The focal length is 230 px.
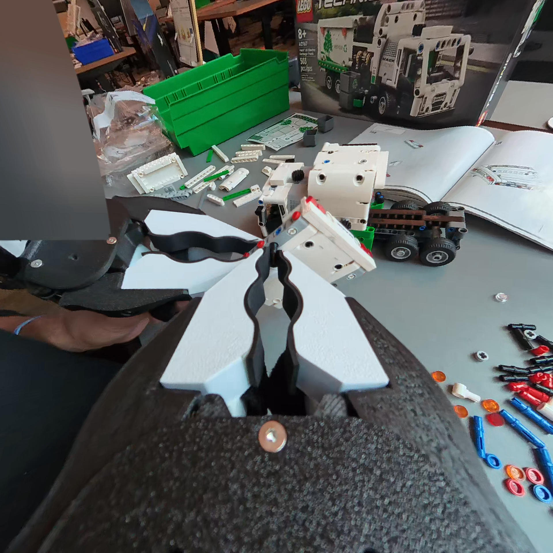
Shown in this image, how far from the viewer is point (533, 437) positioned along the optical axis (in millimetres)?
148

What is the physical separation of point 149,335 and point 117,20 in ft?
22.505

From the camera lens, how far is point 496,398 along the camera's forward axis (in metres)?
0.167

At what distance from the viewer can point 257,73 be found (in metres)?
0.472

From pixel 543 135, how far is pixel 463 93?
0.115m

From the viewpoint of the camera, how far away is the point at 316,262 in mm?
158

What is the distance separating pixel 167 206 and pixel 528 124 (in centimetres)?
52.1

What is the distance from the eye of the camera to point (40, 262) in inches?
5.52

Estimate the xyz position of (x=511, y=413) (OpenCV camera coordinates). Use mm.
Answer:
(163, 95, 161)

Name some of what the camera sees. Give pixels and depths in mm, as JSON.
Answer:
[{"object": "small black pin", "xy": [273, 248], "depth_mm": 142}, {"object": "white panel assembly", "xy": [323, 248], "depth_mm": 151}, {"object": "open booklet", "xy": [448, 167], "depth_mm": 301}, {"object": "green bin", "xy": [224, 98], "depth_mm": 468}]

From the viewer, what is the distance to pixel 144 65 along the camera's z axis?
349.9cm

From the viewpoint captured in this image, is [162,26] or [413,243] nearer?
[413,243]

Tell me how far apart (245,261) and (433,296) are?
0.645ft

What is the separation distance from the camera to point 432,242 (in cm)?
22.2

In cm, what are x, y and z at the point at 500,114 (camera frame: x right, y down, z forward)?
(36.4, -26.4, 37.8)

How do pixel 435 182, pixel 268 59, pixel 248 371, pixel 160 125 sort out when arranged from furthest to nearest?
pixel 268 59 → pixel 160 125 → pixel 435 182 → pixel 248 371

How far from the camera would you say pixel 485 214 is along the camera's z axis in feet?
0.799

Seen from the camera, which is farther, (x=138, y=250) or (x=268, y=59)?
(x=268, y=59)
